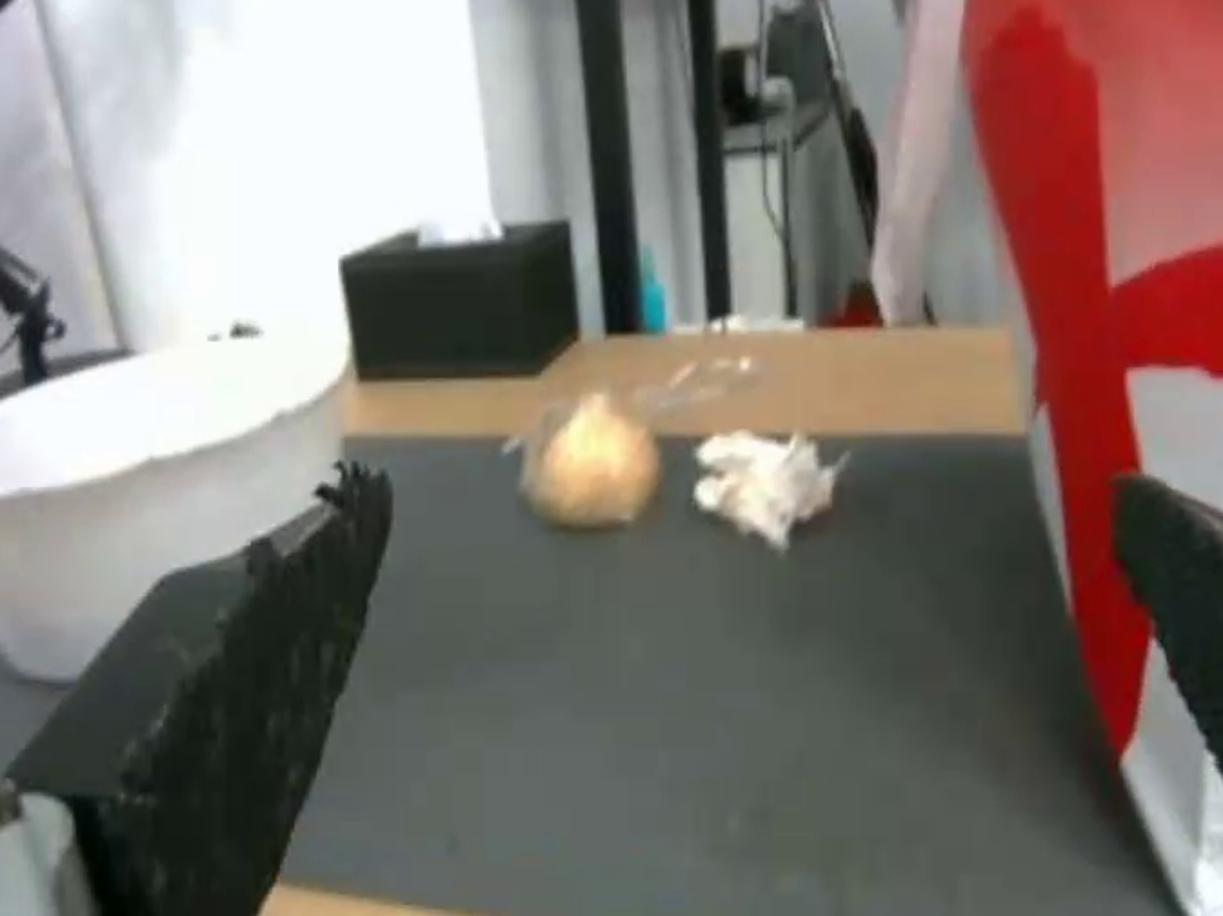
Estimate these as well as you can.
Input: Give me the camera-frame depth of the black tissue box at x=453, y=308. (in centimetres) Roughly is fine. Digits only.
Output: 85
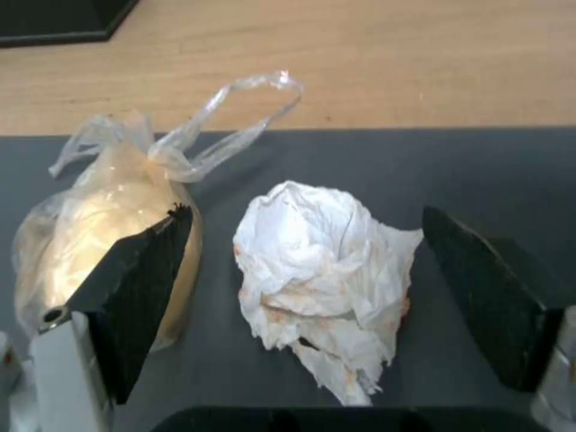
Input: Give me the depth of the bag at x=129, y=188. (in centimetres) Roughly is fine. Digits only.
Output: 14
